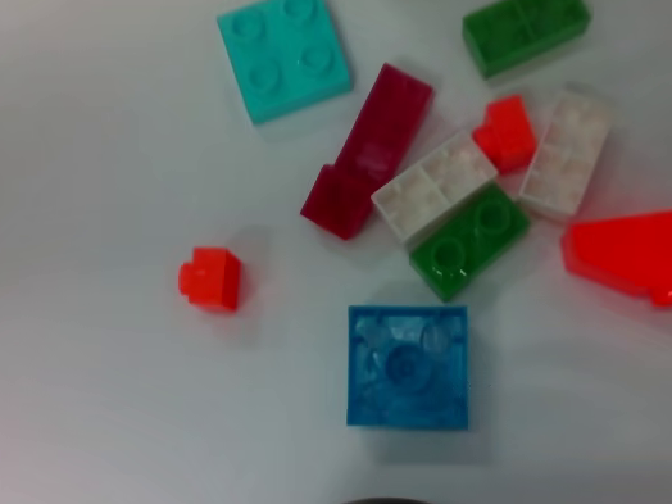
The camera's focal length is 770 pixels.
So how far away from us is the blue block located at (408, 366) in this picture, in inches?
7.9
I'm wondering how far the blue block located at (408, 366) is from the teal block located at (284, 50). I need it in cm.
9.6
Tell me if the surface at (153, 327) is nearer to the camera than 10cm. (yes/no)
No
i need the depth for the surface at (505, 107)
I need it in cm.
21.1
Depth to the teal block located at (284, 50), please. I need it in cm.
22.4
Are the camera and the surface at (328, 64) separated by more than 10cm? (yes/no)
Yes
